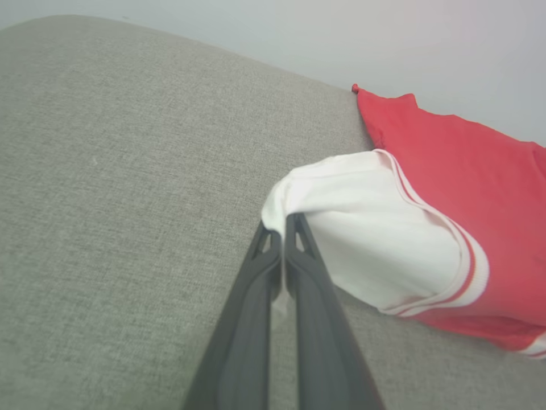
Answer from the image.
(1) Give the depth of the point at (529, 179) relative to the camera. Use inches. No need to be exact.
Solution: 12 inches.
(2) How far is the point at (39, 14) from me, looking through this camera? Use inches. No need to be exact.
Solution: 20 inches.
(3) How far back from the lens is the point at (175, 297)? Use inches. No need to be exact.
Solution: 6 inches.
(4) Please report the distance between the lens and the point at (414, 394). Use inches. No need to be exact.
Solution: 6 inches.
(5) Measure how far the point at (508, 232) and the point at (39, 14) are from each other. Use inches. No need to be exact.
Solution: 32 inches.
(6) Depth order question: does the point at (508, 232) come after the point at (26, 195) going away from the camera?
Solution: Yes.
